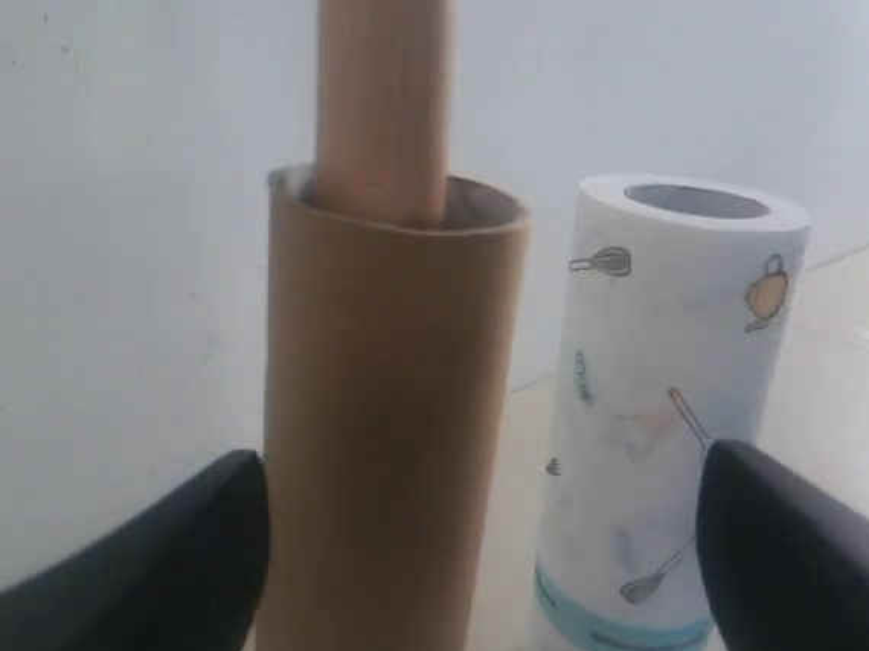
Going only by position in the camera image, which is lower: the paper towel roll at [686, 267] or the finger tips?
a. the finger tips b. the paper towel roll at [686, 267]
a. the finger tips
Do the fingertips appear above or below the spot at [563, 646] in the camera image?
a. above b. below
a. above
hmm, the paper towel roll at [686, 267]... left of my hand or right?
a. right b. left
a. right
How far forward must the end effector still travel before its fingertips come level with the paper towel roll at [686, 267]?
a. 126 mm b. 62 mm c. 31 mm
a. 126 mm
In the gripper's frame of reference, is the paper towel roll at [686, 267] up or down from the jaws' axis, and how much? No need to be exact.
8 mm up
